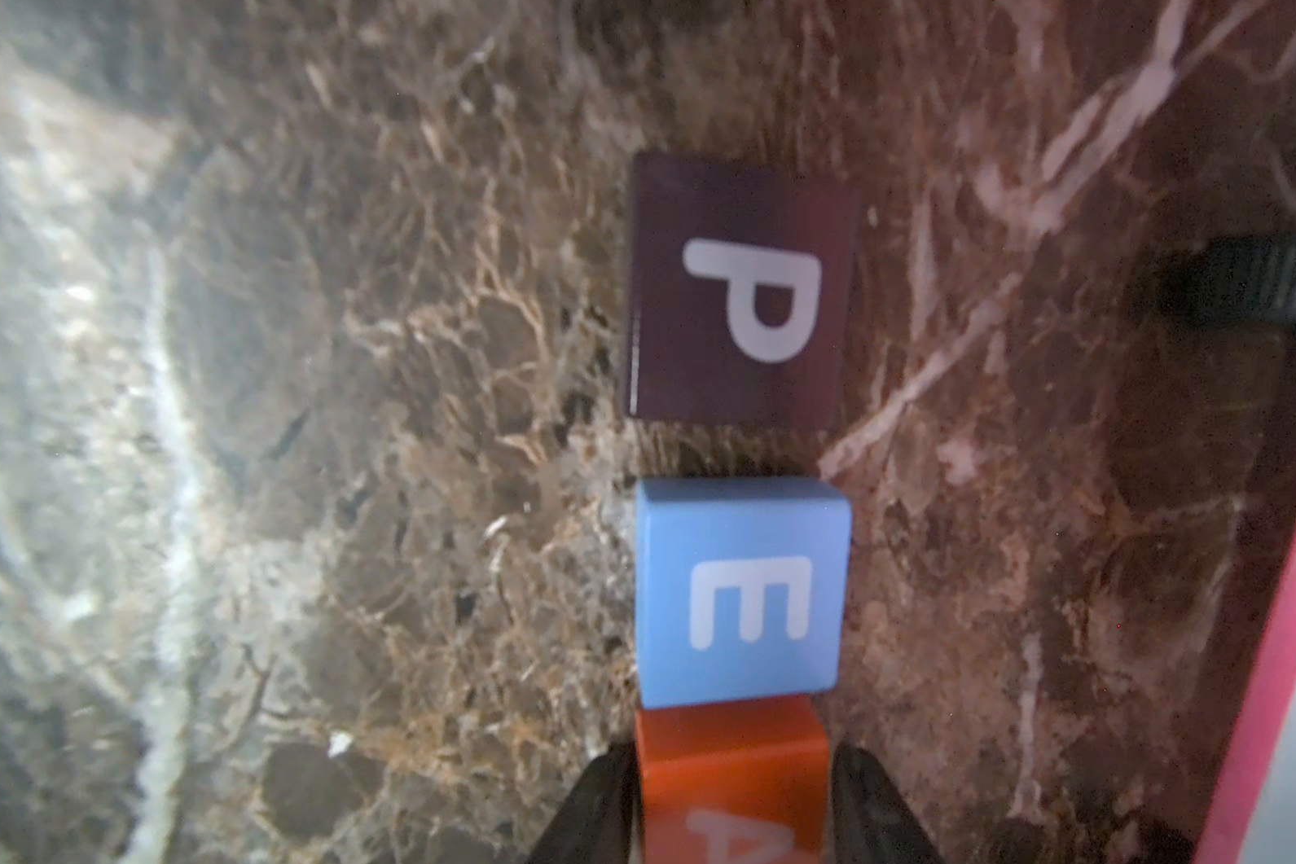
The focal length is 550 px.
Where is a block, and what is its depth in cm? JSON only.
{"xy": [744, 544], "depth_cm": 7.7}
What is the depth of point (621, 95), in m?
0.076
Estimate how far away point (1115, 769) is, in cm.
12.6
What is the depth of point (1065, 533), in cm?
10.9
